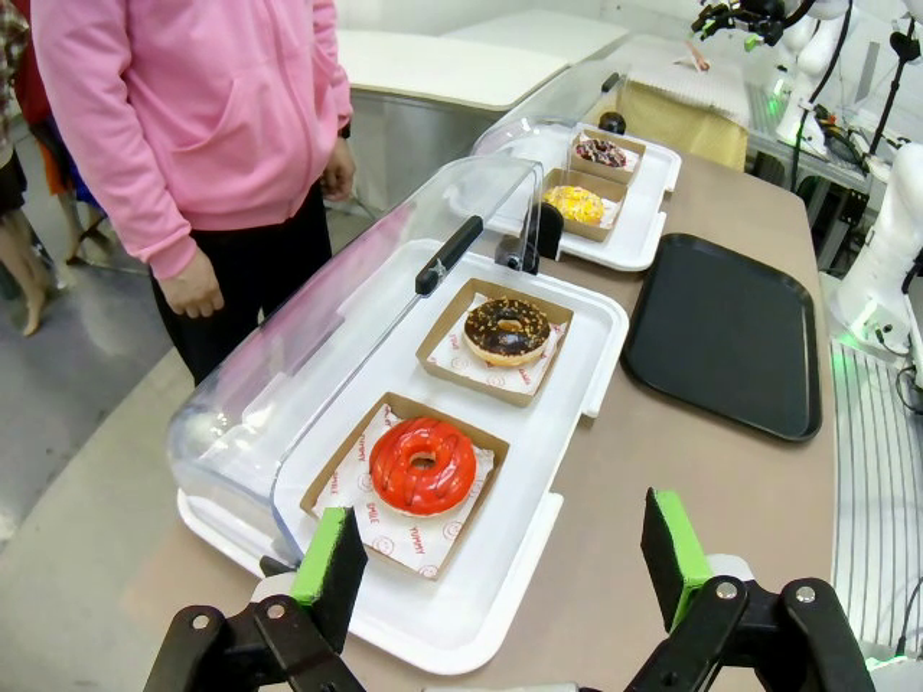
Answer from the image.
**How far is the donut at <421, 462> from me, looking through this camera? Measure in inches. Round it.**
18 in.

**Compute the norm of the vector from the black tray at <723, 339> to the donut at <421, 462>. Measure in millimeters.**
422 mm.

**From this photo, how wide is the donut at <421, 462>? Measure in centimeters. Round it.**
9 cm.

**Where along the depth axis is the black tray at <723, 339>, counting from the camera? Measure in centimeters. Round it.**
62 cm.

